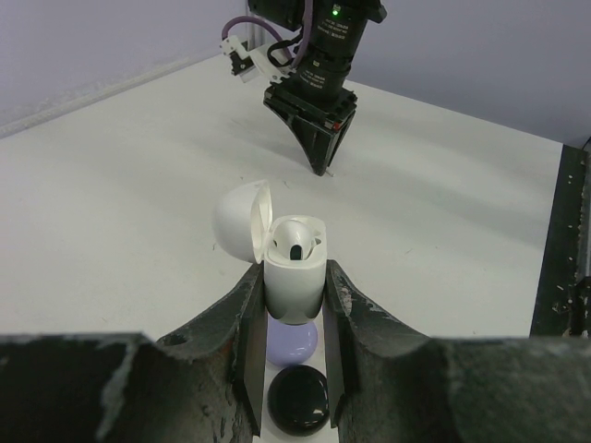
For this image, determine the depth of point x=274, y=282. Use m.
0.112 meters
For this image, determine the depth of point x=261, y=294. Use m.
0.114 meters
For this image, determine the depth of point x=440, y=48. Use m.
0.677 meters
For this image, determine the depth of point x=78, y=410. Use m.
0.030 meters
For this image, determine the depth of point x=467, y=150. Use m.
0.555 meters
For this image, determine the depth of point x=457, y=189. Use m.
0.480 meters
